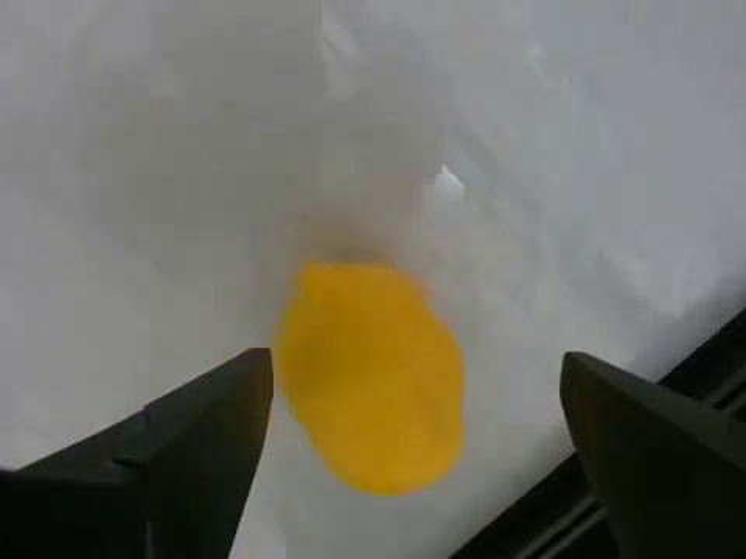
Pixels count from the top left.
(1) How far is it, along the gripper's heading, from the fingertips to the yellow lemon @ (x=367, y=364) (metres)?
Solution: 0.027 m
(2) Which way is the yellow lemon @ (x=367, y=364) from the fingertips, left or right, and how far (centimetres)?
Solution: 1.3 cm to the left
